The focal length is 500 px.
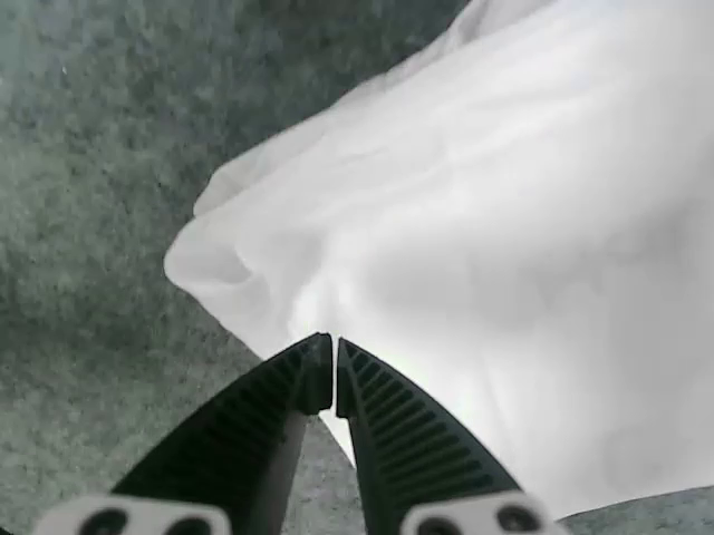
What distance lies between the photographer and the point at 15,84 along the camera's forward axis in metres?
0.139

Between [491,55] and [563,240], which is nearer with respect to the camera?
[491,55]

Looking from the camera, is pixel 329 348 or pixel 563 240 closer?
pixel 329 348

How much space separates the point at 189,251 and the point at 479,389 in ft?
0.366

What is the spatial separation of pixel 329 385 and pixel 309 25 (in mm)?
93

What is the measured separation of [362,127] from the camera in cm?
14.0

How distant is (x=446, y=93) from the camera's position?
13.6cm

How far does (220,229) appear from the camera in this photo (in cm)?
15.5

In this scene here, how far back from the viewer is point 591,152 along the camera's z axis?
14.4 cm

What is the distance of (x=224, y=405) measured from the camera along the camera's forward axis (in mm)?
101

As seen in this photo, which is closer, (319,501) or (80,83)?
(80,83)

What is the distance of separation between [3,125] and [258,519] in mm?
135

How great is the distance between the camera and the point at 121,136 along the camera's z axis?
5.71 inches

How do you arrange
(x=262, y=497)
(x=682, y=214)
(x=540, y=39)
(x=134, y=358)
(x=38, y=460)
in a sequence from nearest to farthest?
1. (x=262, y=497)
2. (x=540, y=39)
3. (x=682, y=214)
4. (x=134, y=358)
5. (x=38, y=460)

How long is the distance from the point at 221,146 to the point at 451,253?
7.6 centimetres

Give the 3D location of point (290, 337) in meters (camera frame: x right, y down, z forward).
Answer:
(-0.025, 0.022, 0.162)

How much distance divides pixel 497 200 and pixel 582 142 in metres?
0.028

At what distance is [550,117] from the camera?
14.0 cm

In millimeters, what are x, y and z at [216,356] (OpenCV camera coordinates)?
(-54, 32, 180)

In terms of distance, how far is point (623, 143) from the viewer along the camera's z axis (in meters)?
0.142

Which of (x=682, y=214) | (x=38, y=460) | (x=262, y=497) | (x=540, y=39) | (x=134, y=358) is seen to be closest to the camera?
(x=262, y=497)

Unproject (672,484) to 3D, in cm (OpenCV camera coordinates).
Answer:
(12.4, 8.8, 20.5)

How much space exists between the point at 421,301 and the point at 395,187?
42 mm
